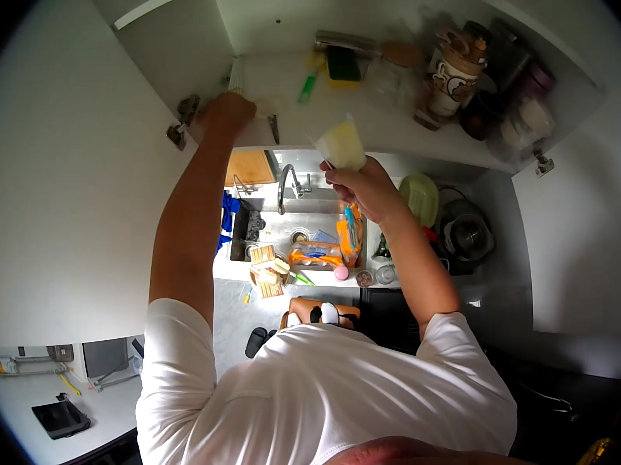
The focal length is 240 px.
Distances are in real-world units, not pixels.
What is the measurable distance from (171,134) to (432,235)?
102.2cm

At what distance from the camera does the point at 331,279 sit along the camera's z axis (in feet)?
3.91

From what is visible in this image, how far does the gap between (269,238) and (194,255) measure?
1.22m

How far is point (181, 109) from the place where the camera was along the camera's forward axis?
347mm

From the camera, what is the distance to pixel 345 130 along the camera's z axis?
1.055 feet

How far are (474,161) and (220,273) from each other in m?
1.18

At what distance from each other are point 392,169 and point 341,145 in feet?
2.95

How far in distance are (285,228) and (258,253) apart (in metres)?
0.37

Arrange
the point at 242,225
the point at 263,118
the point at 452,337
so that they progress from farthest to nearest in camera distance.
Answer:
the point at 242,225 > the point at 263,118 > the point at 452,337

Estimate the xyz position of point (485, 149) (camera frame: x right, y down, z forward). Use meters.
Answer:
(0.401, -0.194, 0.417)

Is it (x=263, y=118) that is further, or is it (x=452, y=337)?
(x=263, y=118)

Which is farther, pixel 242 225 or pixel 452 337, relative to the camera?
pixel 242 225

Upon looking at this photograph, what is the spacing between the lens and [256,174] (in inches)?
47.58

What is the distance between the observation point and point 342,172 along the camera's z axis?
0.35 metres

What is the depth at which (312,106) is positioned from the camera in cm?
45.0

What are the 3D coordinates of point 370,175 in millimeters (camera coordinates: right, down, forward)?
(91, -88, 351)

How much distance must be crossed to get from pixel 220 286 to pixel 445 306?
1.72 metres

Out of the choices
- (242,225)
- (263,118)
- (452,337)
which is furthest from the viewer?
(242,225)

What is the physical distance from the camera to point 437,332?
0.33 metres

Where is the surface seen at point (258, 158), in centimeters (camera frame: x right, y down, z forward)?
(-24.6, -35.1, 107.2)

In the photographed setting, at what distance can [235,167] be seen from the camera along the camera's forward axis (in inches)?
42.59

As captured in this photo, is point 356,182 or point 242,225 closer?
point 356,182

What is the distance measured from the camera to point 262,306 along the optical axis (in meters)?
1.97
